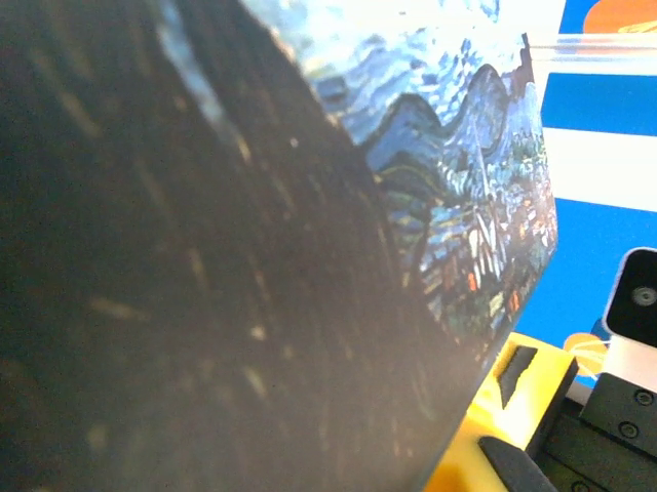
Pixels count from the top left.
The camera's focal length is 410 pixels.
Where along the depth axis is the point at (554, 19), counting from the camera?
23.8 in

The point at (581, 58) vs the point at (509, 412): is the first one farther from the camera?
yes

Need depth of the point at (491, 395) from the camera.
5.0 in

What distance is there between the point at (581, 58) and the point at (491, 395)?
28.0 in

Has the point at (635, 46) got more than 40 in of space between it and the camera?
no

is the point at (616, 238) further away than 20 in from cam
yes

